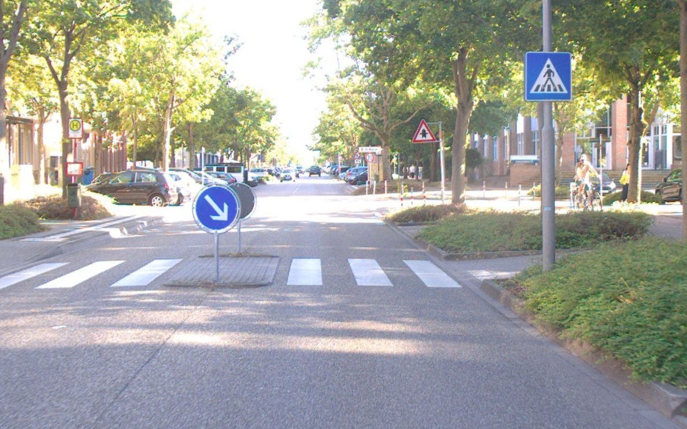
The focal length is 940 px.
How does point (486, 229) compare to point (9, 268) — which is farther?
point (486, 229)

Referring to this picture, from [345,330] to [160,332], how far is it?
1.80 m

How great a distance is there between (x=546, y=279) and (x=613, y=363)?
10.2 ft

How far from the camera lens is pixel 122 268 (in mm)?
15669

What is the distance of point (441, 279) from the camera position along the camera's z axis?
14.0m

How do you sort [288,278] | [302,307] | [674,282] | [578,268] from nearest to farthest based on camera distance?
[674,282], [578,268], [302,307], [288,278]

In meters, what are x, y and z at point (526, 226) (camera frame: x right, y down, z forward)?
(3.61, 0.22, 18.33)

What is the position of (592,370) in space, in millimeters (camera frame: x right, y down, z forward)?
(2040, 1215, 7647)

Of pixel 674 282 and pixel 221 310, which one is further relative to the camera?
pixel 221 310

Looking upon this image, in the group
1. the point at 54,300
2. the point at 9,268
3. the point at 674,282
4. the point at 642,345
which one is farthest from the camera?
the point at 9,268

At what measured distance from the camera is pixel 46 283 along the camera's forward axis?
13.6 m

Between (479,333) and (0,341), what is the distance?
459cm

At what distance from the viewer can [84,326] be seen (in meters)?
9.62

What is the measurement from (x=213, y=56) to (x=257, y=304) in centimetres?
3795

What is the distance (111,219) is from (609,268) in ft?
74.5

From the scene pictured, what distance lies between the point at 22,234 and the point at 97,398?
16472mm

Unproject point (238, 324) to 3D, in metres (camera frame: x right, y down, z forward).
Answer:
(-1.08, 1.08, 9.75)

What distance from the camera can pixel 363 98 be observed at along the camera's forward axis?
63.7 m

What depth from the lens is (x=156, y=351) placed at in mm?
8126

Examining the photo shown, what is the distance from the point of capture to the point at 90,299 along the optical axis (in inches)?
465

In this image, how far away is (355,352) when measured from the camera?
816 centimetres

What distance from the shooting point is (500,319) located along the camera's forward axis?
10267mm

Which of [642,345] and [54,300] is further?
[54,300]
